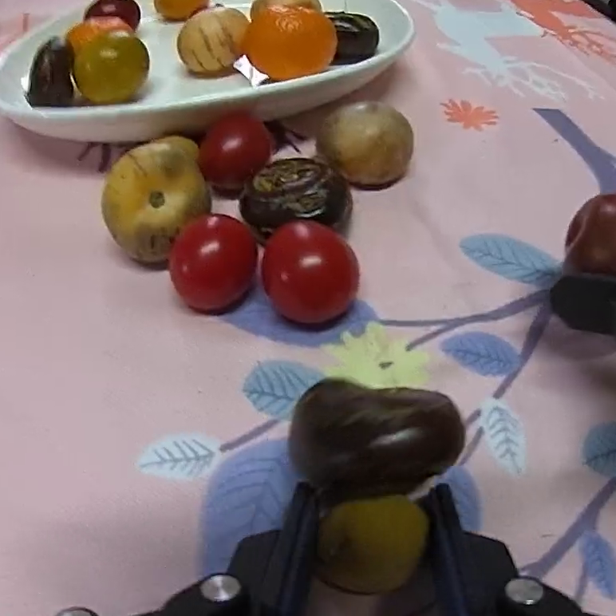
<question>How wide do my fingers need to spread to hold the small red tomato at (310, 274)? (in metres)</question>
<answer>around 0.029 metres</answer>
<question>camera to the white plate distance pls
(in metres)</question>
<answer>around 0.155 metres</answer>
<question>Report the depth value at the orange at (288, 40). (in metres)</question>
<answer>around 0.194 metres</answer>
<question>What distance separates the small red tomato at (310, 274) from the camera? (in metres)</question>
<answer>around 0.140 metres</answer>
